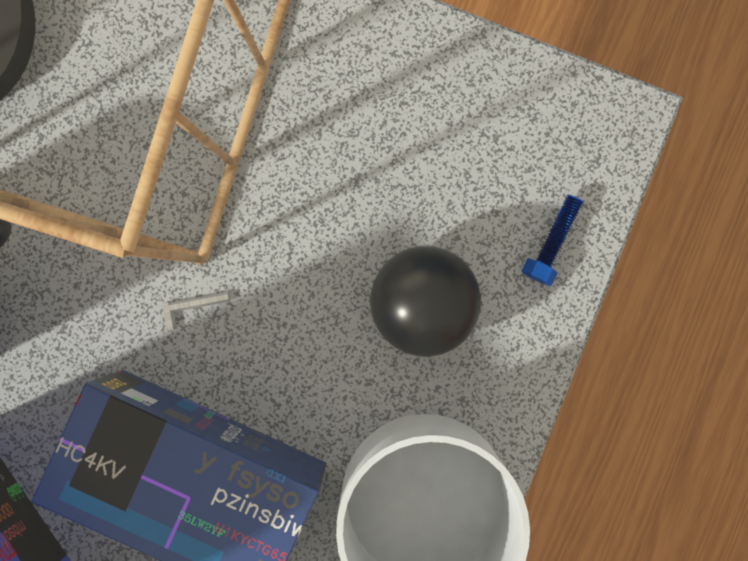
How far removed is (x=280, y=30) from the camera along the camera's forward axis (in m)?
0.582

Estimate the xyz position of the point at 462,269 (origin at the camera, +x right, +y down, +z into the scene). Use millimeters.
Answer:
(44, -6, 542)

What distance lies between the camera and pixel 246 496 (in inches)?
19.94

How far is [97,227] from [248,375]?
11.4cm

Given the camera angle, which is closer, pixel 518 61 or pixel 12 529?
pixel 12 529

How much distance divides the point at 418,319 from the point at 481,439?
0.257ft

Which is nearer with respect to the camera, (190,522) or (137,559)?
(190,522)

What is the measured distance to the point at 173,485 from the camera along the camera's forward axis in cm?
50.7

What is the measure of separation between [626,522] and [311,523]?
3.121 ft

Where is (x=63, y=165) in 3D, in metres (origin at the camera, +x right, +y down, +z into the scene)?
(-0.167, -0.062, 0.586)

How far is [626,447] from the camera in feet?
4.733

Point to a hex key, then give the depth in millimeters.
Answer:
(189, 305), 581 millimeters

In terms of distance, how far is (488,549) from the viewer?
0.574 m

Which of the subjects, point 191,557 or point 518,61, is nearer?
point 191,557

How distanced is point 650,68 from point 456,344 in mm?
1003

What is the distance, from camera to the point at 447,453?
582mm

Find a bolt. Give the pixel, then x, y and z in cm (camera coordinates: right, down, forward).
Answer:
(553, 243), at (9.4, -1.9, 57.4)

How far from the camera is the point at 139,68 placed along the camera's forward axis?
58.6 cm

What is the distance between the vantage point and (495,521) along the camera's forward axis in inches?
22.90
